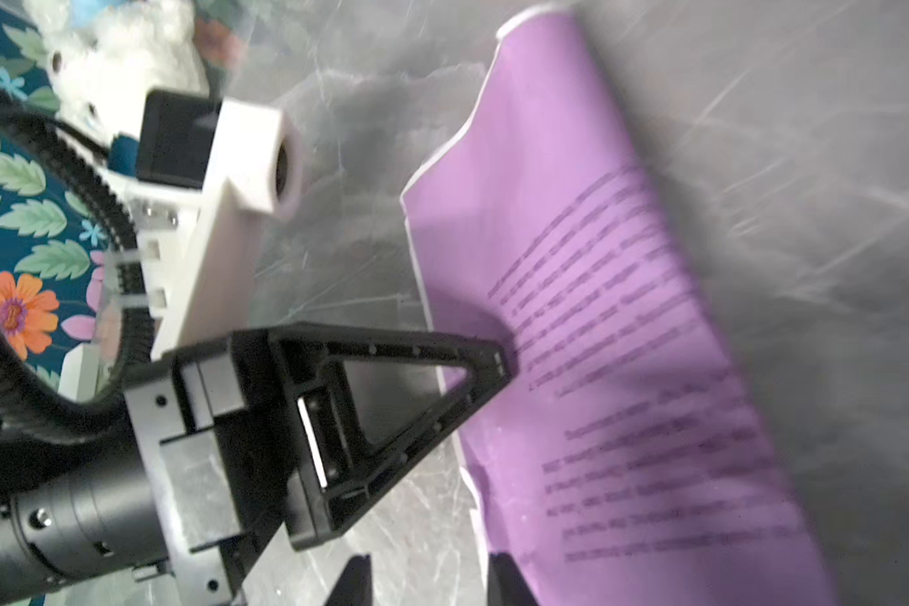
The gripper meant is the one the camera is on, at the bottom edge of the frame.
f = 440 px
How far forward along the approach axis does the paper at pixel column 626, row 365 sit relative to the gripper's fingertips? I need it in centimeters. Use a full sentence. The approach depth from the fingertips to the paper at pixel column 626, row 365 is about 4.8cm.
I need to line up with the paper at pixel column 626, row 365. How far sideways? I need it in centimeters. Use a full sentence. The lateral offset of the paper at pixel column 626, row 365 from the gripper fingertips is 6.1cm to the right.
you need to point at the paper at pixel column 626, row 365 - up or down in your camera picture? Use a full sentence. Judging by the wrist camera, the tool tip reaches alignment with the paper at pixel column 626, row 365 by moving up.
